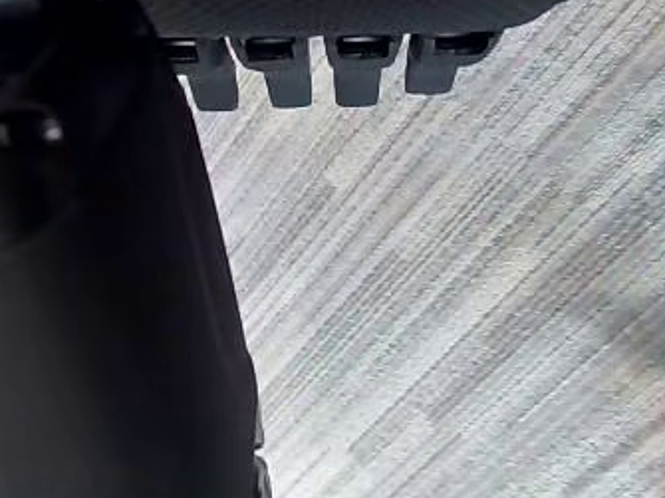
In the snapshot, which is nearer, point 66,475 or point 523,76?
point 66,475

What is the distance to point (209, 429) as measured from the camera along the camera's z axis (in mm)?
74

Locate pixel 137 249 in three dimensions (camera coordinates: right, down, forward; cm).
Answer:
(-2.0, 0.0, 6.0)

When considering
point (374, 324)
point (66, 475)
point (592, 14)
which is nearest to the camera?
point (66, 475)

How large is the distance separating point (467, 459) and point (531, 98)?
0.339 meters

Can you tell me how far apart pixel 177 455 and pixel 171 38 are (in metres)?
0.049

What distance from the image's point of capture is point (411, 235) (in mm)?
587

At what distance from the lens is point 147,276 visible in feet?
0.203

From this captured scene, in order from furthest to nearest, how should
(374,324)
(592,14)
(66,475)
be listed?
(374,324) > (592,14) > (66,475)

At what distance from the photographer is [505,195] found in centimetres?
55.0

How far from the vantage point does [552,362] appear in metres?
0.551

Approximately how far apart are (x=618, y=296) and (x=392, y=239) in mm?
201

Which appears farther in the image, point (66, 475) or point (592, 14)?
point (592, 14)

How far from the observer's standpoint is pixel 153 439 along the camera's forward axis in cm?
6.5

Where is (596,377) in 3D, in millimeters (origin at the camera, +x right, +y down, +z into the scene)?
(227, 109, 540)

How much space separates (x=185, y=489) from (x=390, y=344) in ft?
1.784

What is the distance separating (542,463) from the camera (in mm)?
564

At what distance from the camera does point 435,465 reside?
1.964ft

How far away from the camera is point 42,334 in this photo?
5.2 centimetres

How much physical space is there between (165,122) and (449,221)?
0.524m

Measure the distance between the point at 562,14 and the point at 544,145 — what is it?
0.116 metres

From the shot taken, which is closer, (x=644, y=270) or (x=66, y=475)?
(x=66, y=475)

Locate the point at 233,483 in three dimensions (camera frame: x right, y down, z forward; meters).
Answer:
(-0.013, 0.030, 0.081)
